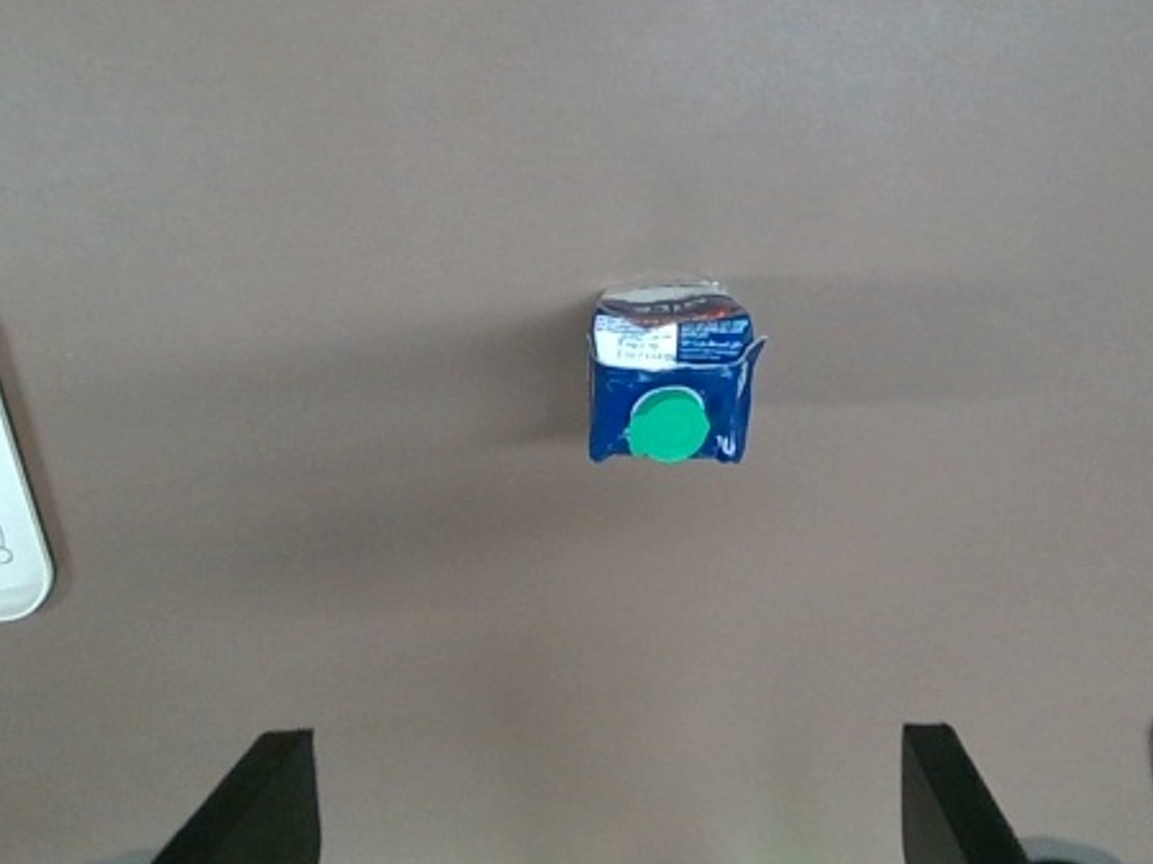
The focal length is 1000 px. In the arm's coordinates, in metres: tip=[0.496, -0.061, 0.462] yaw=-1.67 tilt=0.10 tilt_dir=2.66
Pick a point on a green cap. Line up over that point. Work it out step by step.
Green cap: at (664, 421)
Going straight down, the gripper lands at: (665, 395)
Error right in the picture ≈ 0.000 m
Error up in the picture ≈ -0.012 m
Picture right, in the arm's axes = (cos(yaw), sin(yaw)) = (cos(-1.67), sin(-1.67)) = (-0.099, -0.995)
Picture up, in the arm's axes = (-sin(yaw), cos(yaw)) = (0.995, -0.099)
Move = error right × picture right + error up × picture up = 0.000 × (-0.099, -0.995) + (-0.012) × (0.995, -0.099) = (-0.012, 0.001) m
Goal = tip + move = (0.496, -0.061) + (-0.012, 0.001) = (0.484, -0.060) m
Length of the move = √((-0.012)² + 0.001²) = 0.012 m
Lined up before the move (within 0.02 m)? 0.012 < 0.02, so yes
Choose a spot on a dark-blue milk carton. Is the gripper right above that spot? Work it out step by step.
Dark-blue milk carton: at (672, 344)
Going straight down, the gripper lands at: (665, 395)
Error right in the picture ≈ 0.003 m
Error up in the picture ≈ 0.020 m
Picture right, in the arm's axes = (cos(yaw), sin(yaw)) = (cos(-1.67), sin(-1.67)) = (-0.099, -0.995)
Picture up, in the arm's axes = (-sin(yaw), cos(yaw)) = (0.995, -0.099)
Move = error right × picture right + error up × picture up = 0.003 × (-0.099, -0.995) + 0.020 × (0.995, -0.099) = (0.020, -0.005) m
Goal = tip + move = (0.496, -0.061) + (0.020, -0.005) = (0.516, -0.066) m
Length of the move = √(0.020² + (-0.005)²) = 0.021 m
Lined up (within 0.02 m)? 0.021 ≥ 0.02, so no
